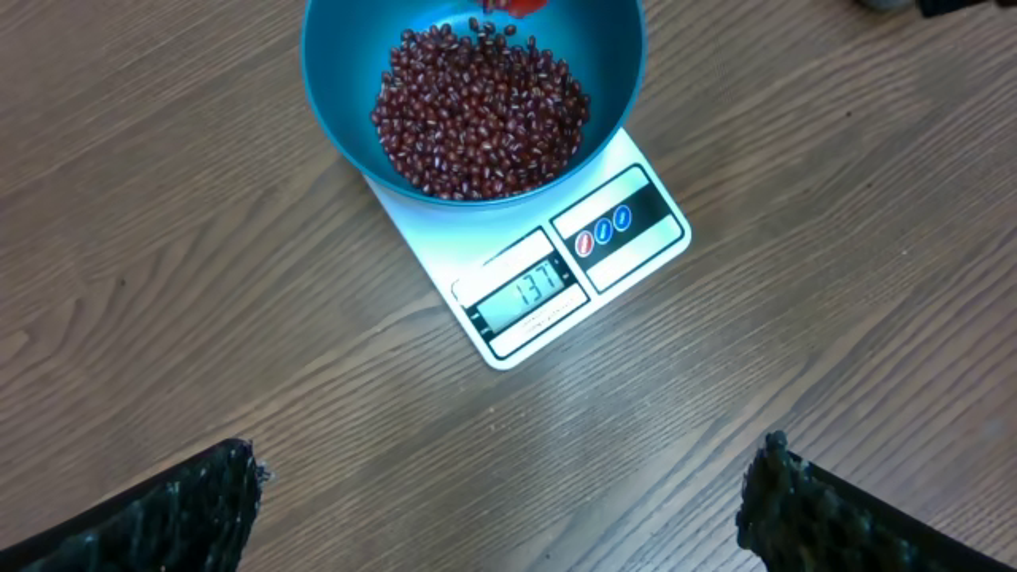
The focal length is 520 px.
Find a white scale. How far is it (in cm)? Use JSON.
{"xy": [531, 261], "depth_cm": 31.6}
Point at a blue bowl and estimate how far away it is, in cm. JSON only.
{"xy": [591, 30], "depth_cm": 29.2}
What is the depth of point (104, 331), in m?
0.33
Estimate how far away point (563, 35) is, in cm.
30.6
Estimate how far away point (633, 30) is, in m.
0.26
